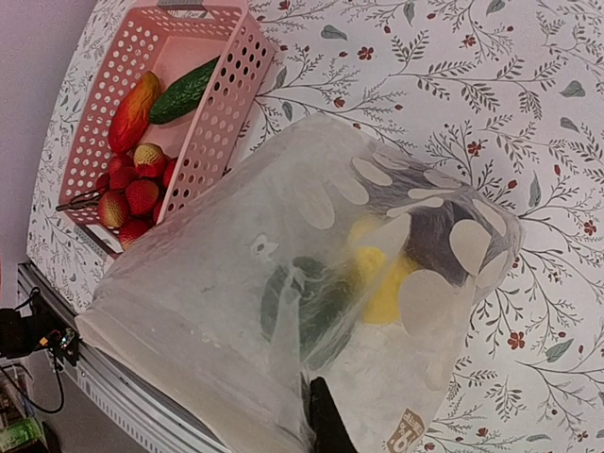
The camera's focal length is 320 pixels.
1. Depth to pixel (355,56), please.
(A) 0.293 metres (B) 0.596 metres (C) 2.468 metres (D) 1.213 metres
A
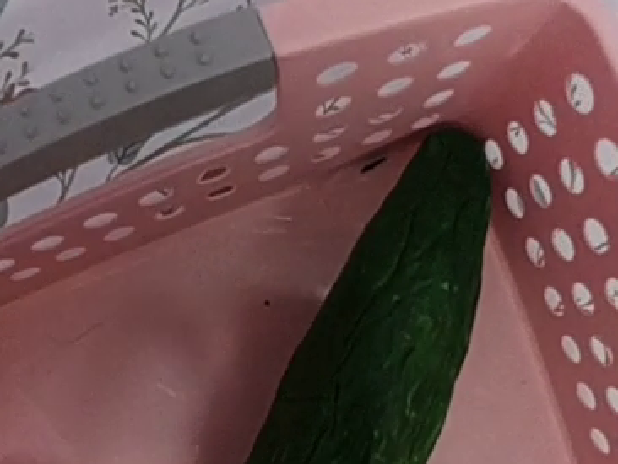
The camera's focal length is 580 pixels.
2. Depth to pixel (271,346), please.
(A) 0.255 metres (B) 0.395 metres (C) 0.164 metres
C
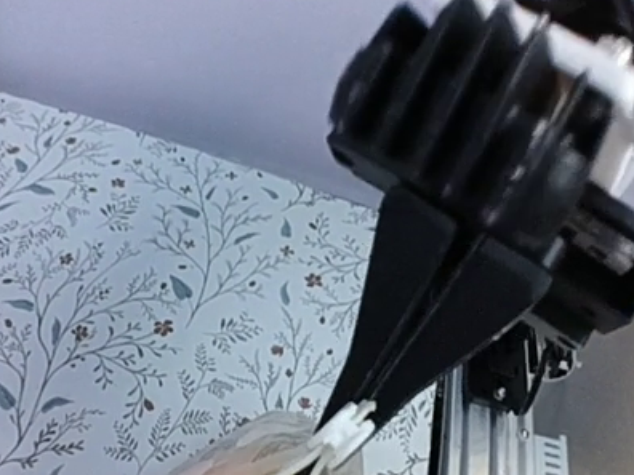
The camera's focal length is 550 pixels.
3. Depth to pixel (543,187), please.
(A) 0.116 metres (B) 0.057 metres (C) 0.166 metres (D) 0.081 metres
A
